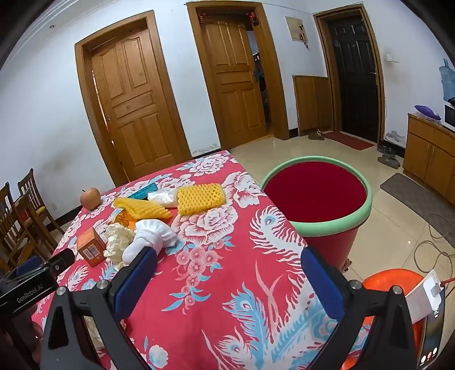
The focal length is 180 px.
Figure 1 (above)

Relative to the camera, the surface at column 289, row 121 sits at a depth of two hundred twelve centimetres.
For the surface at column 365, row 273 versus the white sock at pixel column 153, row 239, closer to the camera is the white sock at pixel column 153, row 239.
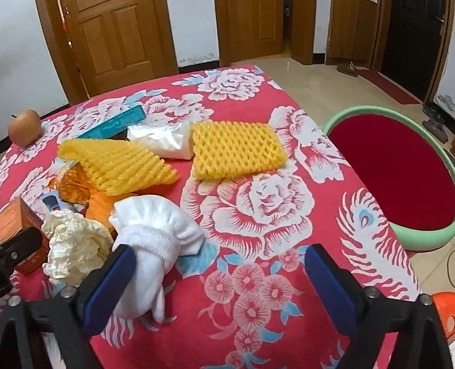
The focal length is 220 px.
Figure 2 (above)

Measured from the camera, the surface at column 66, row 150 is fourteen centimetres away.
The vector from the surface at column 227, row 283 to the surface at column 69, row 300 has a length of ten centimetres.
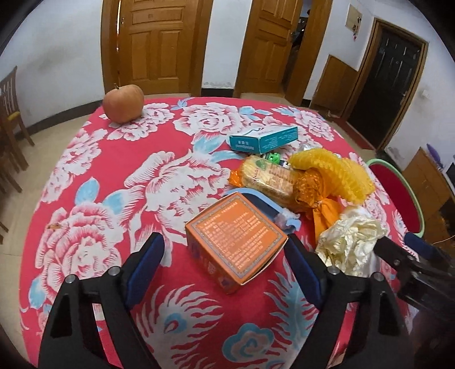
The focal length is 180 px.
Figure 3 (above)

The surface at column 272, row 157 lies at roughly twenty centimetres from the camera.
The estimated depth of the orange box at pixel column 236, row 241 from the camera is nine centimetres.
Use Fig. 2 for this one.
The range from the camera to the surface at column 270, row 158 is twenty centimetres.
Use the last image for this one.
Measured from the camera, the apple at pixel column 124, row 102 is twenty-one centimetres away.
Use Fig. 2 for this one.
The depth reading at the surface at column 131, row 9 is one hundred twenty-four centimetres.
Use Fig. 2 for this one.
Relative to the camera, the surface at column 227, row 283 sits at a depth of thirteen centimetres.
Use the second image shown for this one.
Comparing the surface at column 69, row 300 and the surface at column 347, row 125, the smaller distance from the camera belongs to the surface at column 69, row 300.
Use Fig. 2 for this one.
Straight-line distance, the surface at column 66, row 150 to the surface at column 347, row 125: thirty-six centimetres.
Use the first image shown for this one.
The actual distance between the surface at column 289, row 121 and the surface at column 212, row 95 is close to one hundred twelve centimetres.
